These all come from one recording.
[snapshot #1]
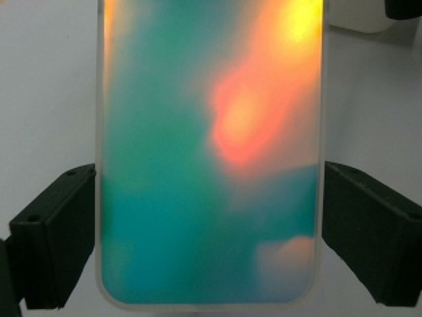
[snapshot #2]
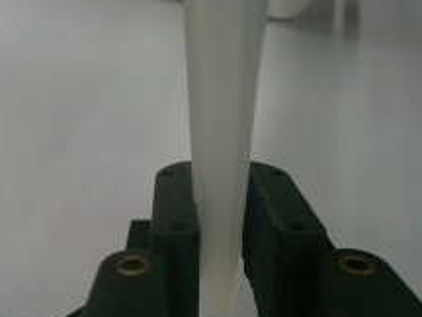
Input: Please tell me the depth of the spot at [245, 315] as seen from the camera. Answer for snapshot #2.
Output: around 6.4 inches
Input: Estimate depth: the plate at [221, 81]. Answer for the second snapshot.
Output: around 2.7 inches
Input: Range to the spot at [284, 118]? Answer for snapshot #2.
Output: around 9.2 inches
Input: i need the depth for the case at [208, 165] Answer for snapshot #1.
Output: around 3.6 inches
